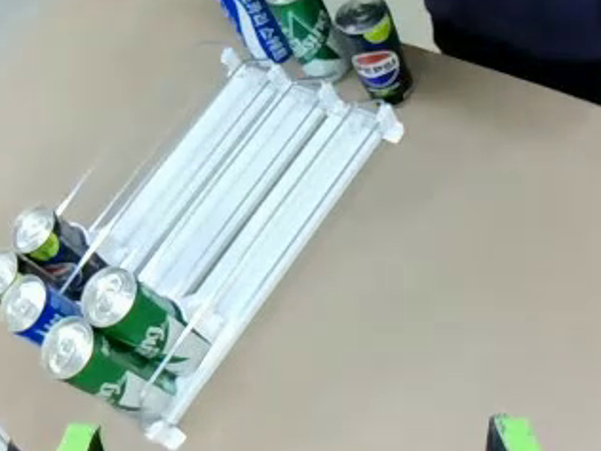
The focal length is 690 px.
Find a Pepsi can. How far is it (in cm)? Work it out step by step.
Pixel: (364, 19)
Edges: (351, 61), (400, 40)
Apparent size = sqrt((400 - 351)^2 + (61 - 40)^2) = 53 px
Real size: about 5.1 cm
Distance = focal length * real size / apparent size = 690 * 5.1 / 53 = 66.4 cm
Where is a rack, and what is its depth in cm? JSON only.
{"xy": [217, 217], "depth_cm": 69.5}
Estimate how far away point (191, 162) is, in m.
0.74
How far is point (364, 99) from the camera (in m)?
0.71
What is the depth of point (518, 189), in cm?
60.3
